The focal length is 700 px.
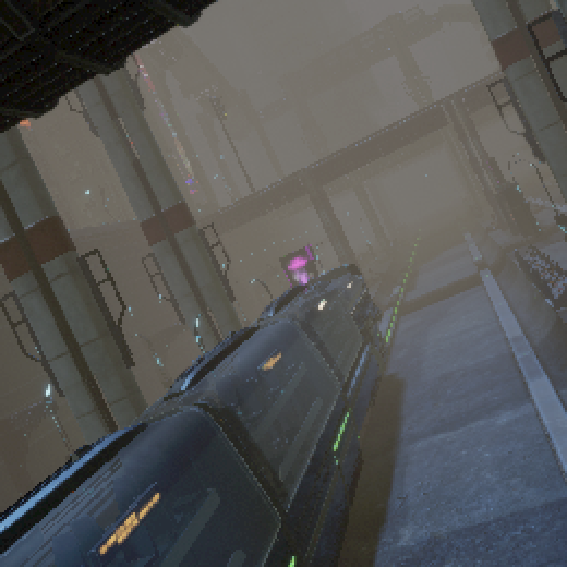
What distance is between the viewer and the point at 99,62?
939 centimetres

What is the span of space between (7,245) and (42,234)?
1.19 metres

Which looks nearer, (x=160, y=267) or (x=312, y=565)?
(x=312, y=565)

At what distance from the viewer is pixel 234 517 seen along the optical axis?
13.0 m

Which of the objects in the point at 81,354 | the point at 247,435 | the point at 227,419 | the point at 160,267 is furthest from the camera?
the point at 160,267

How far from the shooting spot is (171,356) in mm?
52480

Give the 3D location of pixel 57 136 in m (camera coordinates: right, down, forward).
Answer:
(-25.83, -16.72, 76.99)

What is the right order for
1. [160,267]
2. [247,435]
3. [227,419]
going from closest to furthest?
[227,419] < [247,435] < [160,267]

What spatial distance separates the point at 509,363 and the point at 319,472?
14130 mm

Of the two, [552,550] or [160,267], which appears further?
[160,267]

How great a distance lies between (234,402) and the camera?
18.2 metres

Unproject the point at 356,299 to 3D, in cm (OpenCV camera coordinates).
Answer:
(300, 69, 3035)

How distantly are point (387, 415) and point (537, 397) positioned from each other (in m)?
8.13

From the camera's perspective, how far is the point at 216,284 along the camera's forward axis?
96.2ft

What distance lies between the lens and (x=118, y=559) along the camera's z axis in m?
11.2

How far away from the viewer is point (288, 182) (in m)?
62.5

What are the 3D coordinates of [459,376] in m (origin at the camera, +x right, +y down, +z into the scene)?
(6.98, 3.75, 29.14)

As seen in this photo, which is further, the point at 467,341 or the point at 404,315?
the point at 404,315

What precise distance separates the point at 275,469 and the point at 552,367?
12.9 m

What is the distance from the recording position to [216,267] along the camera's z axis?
96.7ft

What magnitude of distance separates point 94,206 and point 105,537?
7274 cm

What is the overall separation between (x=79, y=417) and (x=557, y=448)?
1255 cm

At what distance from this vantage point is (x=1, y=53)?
8169mm
